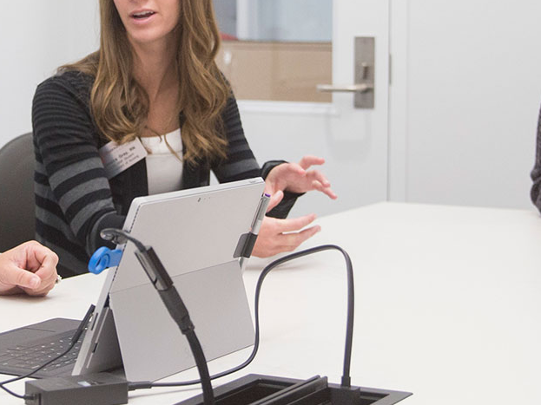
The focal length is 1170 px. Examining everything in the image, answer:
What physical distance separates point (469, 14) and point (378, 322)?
2280 mm

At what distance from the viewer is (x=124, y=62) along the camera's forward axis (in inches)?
95.2

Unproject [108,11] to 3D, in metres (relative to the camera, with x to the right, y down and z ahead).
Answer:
(-0.34, -0.40, 2.42)

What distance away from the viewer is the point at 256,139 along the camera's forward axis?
13.4ft

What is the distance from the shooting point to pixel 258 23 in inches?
160

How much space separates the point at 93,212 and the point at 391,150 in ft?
6.19

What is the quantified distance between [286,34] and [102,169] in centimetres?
190

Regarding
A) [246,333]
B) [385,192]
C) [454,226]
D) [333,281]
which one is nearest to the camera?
[246,333]

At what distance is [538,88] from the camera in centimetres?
365

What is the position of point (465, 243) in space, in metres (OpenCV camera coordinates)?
(0.38, 0.08, 2.26)

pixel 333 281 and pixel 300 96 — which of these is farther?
pixel 300 96

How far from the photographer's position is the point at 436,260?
6.80ft

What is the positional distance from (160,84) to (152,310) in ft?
3.94

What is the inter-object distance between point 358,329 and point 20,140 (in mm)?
1244

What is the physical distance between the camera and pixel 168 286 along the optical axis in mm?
1290

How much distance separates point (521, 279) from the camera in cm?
191

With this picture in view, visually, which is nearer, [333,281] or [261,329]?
[261,329]

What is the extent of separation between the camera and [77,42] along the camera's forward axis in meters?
4.30

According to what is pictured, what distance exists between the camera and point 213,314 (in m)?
1.43

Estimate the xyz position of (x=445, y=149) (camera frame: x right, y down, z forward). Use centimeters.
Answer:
(57, -17, 380)

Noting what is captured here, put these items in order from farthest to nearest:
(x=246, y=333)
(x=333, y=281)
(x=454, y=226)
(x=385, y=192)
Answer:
(x=385, y=192)
(x=454, y=226)
(x=333, y=281)
(x=246, y=333)

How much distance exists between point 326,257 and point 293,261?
8 cm

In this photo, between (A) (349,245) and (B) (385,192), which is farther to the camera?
(B) (385,192)
